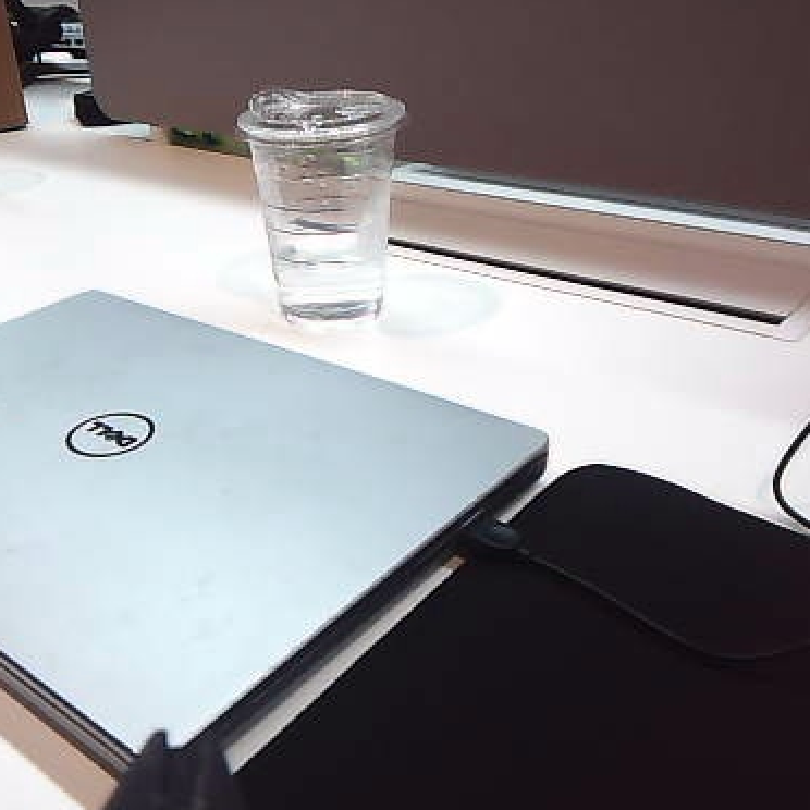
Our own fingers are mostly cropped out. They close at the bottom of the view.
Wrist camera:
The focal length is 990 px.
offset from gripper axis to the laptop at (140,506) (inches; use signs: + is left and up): 2.1, -6.5
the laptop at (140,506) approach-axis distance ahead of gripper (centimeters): 24.8
